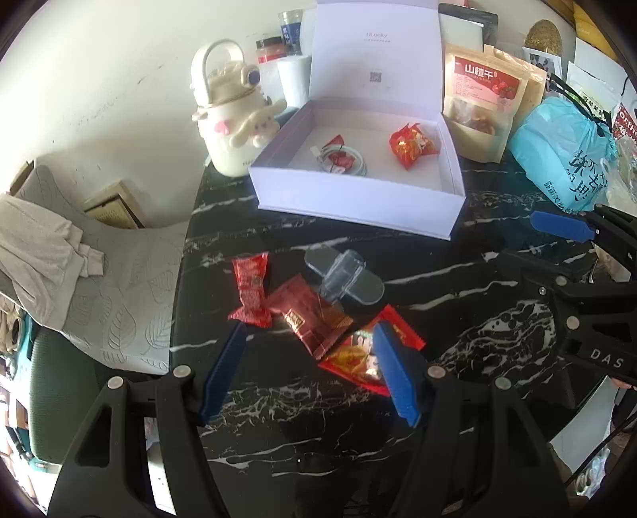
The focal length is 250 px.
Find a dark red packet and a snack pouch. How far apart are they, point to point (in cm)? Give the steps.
Dark red packet: pixel (315, 320), depth: about 17.8 cm
Snack pouch: pixel (485, 89), depth: about 21.3 cm
Offset in the image plane: about 36.8 cm
Depth offset = 21.3 - 17.8 = 3.5 cm
Total distance = sqrt(offset in the image plane^2 + depth offset^2) = sqrt(36.8^2 + 3.5^2) = 37.0 cm
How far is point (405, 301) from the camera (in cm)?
19.4
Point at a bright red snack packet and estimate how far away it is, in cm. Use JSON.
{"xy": [249, 268], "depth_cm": 22.3}
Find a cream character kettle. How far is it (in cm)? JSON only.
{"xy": [233, 116], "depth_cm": 23.8}
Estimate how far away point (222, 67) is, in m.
0.21
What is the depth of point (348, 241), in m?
0.24
